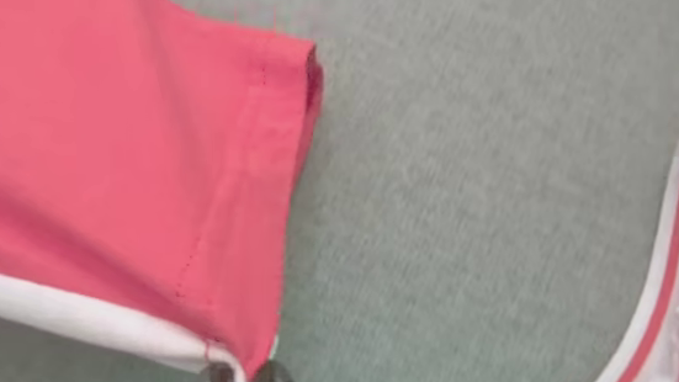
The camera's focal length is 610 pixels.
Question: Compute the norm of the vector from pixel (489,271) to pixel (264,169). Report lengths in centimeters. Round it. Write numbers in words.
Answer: Seven centimetres

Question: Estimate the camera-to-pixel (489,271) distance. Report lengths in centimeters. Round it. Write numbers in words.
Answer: Nineteen centimetres

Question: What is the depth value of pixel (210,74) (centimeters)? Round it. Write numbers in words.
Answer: Twenty-one centimetres

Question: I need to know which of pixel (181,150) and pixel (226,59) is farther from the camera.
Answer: Pixel (226,59)

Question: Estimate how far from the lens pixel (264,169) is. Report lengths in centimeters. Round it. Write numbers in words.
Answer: Eighteen centimetres

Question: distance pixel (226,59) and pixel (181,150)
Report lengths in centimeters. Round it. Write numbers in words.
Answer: Four centimetres

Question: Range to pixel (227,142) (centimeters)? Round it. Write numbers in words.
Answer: Nineteen centimetres

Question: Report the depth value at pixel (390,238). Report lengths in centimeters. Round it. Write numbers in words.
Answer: Nineteen centimetres

